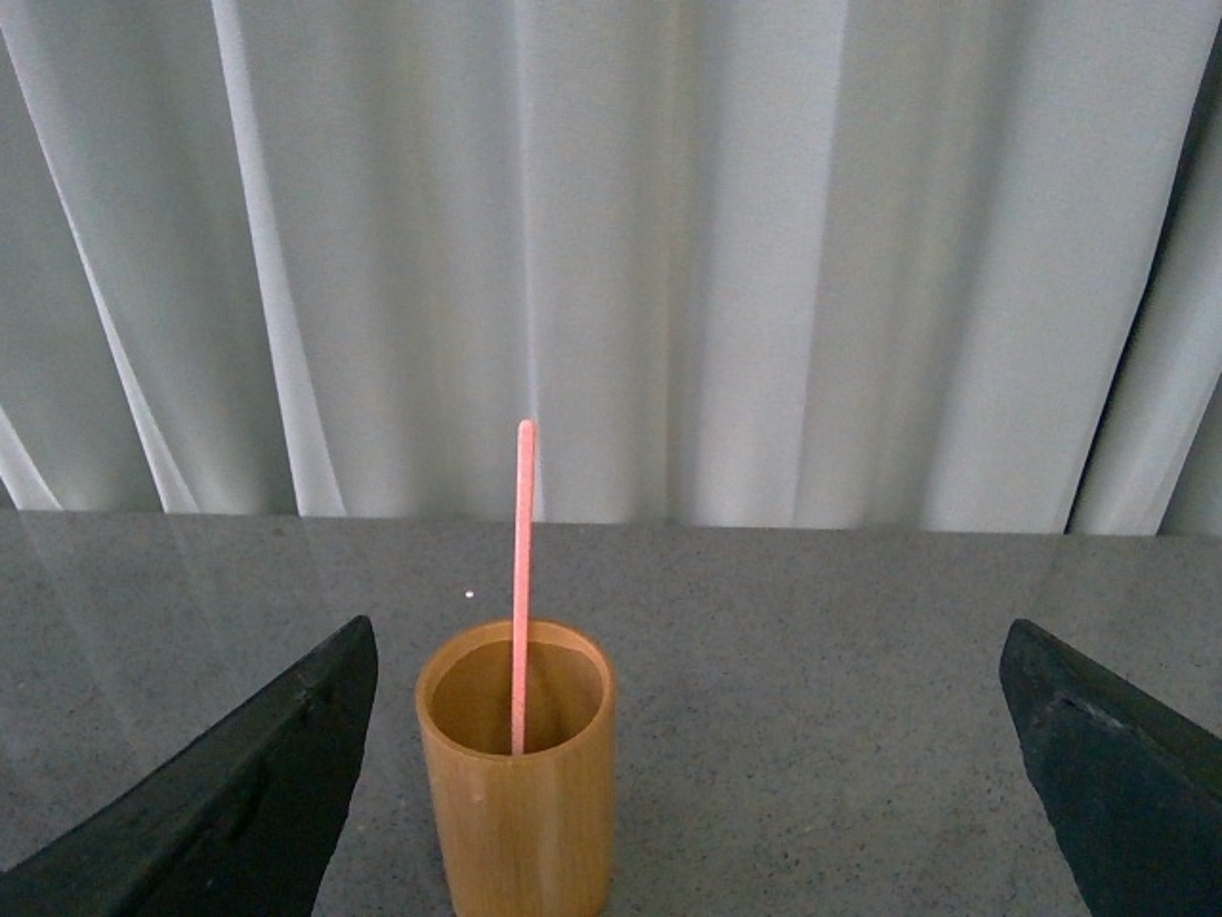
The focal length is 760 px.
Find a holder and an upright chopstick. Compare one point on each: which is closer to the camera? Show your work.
Holder: at (520, 805), depth ≈ 29.0 cm
Upright chopstick: at (526, 554), depth ≈ 33.6 cm
Comparison: 29.0 < 33.6
Closer: holder
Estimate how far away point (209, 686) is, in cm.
48.7
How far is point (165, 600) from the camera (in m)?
0.560
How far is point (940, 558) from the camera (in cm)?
60.1
